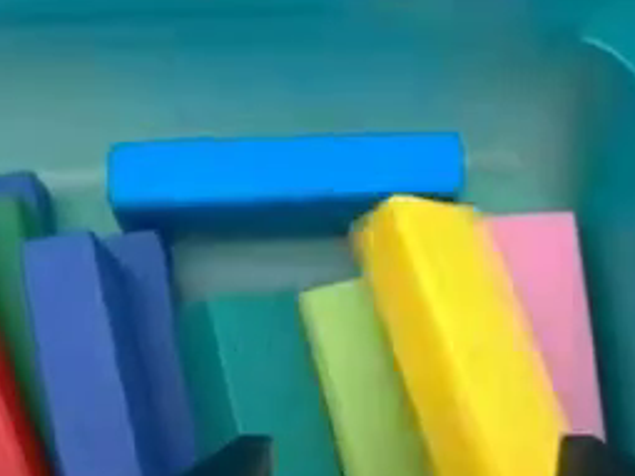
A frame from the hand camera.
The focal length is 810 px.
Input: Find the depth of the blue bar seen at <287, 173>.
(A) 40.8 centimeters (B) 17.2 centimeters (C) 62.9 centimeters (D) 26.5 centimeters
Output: (B)
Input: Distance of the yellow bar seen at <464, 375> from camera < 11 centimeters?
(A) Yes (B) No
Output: (B)
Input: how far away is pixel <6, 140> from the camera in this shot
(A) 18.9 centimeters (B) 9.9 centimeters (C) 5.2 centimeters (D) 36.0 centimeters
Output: (A)
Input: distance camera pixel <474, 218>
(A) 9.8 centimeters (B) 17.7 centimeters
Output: (B)
